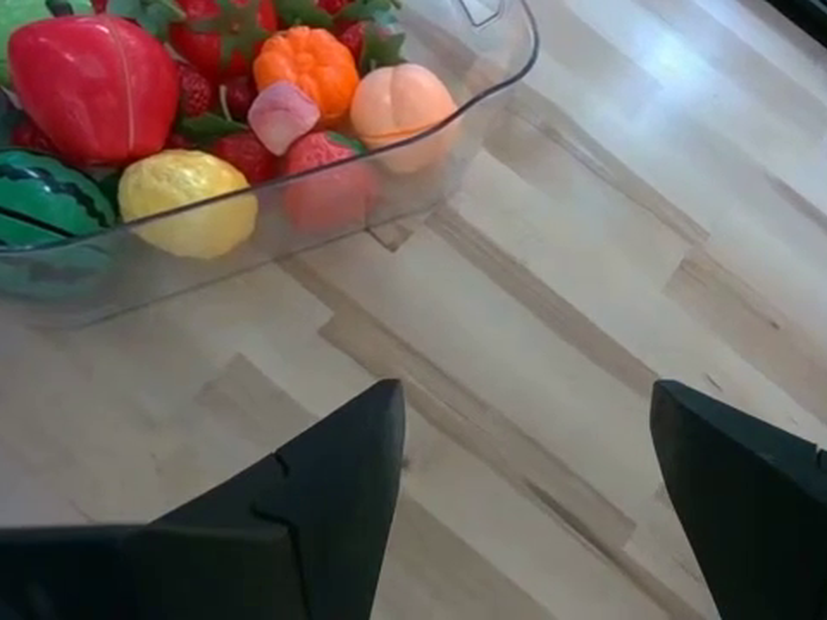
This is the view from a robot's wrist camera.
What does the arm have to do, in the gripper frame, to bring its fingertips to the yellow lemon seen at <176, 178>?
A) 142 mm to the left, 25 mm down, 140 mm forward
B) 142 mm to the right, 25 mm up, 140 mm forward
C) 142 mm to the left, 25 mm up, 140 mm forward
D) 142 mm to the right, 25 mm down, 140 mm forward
C
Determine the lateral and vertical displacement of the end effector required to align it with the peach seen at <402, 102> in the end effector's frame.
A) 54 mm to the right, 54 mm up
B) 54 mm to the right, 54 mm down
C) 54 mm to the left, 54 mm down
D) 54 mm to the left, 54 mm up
D
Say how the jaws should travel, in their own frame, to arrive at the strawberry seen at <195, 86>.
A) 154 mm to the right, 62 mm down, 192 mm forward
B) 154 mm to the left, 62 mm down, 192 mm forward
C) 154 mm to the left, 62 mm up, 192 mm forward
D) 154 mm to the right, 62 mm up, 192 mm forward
C
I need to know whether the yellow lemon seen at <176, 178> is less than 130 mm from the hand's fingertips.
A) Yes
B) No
B
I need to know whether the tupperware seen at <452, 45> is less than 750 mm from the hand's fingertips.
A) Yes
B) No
A
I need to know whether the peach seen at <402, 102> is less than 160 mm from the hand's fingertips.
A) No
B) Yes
A
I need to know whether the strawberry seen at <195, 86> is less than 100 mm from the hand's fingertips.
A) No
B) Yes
A
